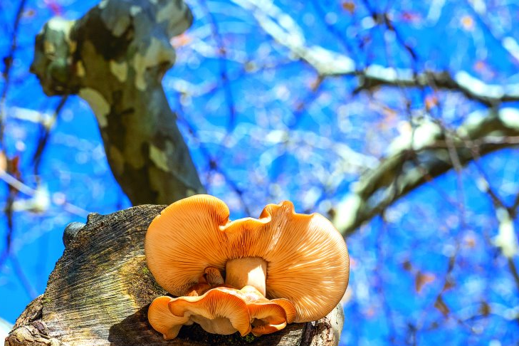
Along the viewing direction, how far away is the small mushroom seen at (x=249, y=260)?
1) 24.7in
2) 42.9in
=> 1
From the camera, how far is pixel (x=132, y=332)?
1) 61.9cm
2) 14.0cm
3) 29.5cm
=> 1
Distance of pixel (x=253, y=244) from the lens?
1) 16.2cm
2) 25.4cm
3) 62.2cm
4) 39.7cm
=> 3
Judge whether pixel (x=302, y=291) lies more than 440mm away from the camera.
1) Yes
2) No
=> 1
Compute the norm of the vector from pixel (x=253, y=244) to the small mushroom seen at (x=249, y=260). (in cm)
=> 1.0cm
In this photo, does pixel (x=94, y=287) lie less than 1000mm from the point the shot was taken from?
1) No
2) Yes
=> 2
